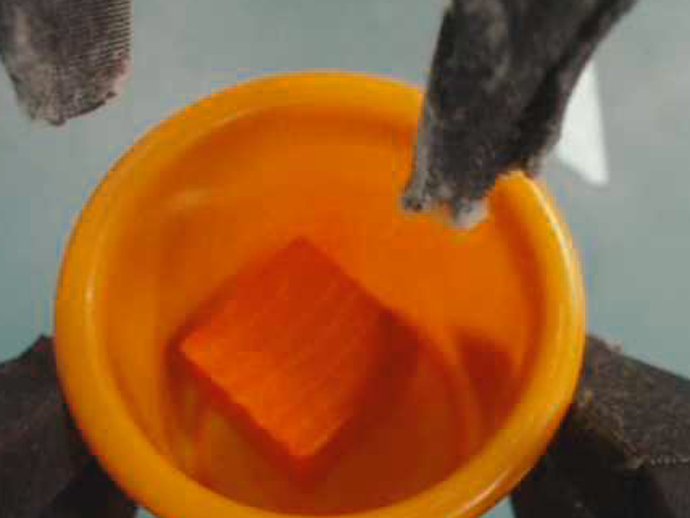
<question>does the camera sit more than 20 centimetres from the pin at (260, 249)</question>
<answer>Pin not visible.</answer>
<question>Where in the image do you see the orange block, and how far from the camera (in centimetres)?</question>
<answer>(294, 350), 13 centimetres</answer>
